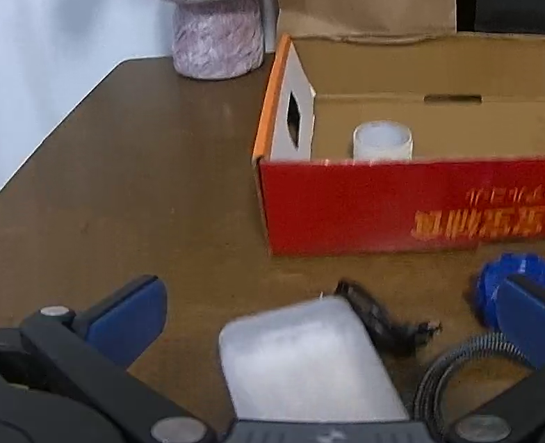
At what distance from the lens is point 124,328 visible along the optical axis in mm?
120

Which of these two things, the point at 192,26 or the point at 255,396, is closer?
the point at 255,396

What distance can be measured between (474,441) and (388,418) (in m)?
0.14

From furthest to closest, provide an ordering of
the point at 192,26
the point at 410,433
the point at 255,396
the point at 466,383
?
1. the point at 192,26
2. the point at 466,383
3. the point at 255,396
4. the point at 410,433

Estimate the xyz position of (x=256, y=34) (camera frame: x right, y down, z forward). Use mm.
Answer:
(-21, -212, 566)

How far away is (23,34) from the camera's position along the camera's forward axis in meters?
0.69

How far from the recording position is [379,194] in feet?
0.94

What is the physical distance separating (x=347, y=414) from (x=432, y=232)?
0.15 m

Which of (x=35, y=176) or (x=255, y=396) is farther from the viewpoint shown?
(x=35, y=176)

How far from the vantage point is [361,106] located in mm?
484

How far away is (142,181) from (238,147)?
88 millimetres

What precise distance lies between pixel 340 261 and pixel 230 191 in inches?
4.49

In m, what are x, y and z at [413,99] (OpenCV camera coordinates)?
(0.138, -0.119, 0.487)

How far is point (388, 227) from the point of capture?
0.994 feet

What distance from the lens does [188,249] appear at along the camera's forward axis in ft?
1.12

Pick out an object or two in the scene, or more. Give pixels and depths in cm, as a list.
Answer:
- white jar (382, 140): 38.2 cm
- tabletop (142, 174): 42.1 cm
- frosted container (307, 358): 21.4 cm

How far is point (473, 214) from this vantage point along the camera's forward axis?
292mm

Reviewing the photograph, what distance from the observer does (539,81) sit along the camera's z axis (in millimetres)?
460
